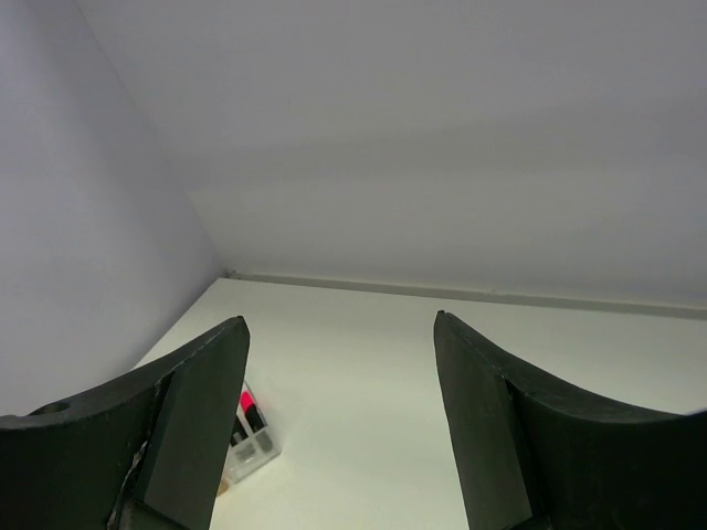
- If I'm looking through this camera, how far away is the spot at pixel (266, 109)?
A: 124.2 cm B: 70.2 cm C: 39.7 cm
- B
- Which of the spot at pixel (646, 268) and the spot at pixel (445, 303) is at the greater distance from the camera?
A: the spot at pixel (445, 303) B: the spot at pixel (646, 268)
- A
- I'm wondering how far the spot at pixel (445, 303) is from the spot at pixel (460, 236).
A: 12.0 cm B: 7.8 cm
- A
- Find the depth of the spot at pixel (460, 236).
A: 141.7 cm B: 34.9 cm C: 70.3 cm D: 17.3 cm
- C
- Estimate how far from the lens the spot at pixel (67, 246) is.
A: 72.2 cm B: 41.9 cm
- A
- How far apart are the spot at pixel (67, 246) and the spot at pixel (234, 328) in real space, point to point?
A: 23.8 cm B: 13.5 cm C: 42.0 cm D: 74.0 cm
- D
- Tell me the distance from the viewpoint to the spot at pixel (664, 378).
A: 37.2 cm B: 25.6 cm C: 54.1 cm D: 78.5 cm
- C
